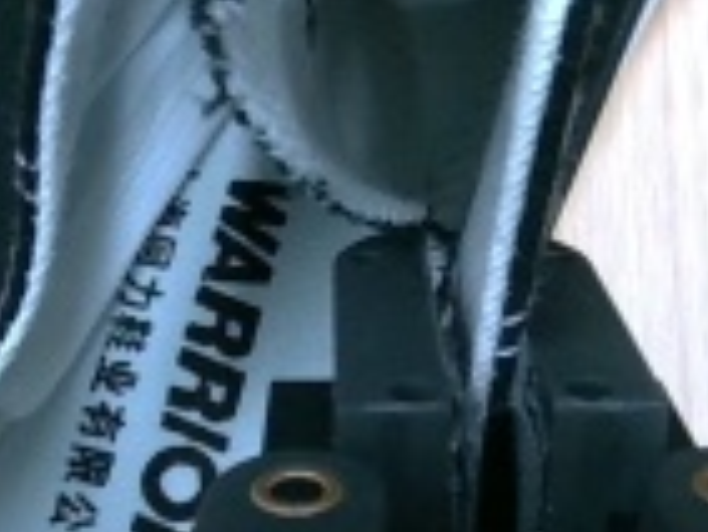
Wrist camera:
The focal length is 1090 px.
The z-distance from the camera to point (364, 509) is 7.4 cm.
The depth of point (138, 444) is 12.4 cm.
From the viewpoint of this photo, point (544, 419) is 8.2 cm away.
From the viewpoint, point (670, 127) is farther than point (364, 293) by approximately 5.4 cm.
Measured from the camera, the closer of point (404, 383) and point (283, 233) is point (404, 383).
